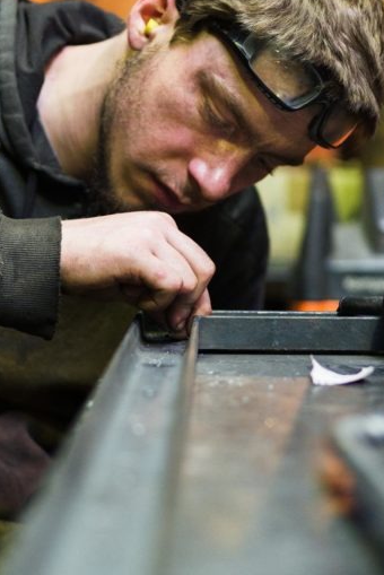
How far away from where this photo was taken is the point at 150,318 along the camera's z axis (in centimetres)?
126

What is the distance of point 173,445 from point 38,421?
103 cm

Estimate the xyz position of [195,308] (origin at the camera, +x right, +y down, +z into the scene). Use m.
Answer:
(0.00, 0.02, 1.25)

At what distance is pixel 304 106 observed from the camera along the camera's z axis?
145 cm

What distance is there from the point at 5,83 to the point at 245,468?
1009mm

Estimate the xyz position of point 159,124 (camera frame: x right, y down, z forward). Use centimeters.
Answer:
(-4, -19, 147)

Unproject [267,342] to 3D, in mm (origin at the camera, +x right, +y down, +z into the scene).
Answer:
(73, 54, 1200)

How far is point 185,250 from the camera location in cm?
122

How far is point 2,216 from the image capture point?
1.26 metres

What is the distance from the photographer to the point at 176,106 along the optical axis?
1.46m

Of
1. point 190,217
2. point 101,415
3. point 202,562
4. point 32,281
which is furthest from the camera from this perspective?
point 190,217

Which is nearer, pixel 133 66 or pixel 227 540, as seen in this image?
pixel 227 540

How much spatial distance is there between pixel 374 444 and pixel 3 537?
96 centimetres

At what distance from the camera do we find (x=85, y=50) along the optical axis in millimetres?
1691

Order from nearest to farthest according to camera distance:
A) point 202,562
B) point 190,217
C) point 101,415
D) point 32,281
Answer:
point 202,562 → point 101,415 → point 32,281 → point 190,217

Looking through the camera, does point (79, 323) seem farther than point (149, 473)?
Yes

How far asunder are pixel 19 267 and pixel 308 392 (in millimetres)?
400

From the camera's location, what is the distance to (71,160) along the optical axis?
5.45ft

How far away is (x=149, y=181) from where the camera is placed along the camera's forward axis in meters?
1.51

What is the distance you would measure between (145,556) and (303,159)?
3.75ft

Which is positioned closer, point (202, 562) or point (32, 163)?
point (202, 562)

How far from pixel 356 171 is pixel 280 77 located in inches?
59.3

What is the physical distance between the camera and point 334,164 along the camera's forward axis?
11.5 feet
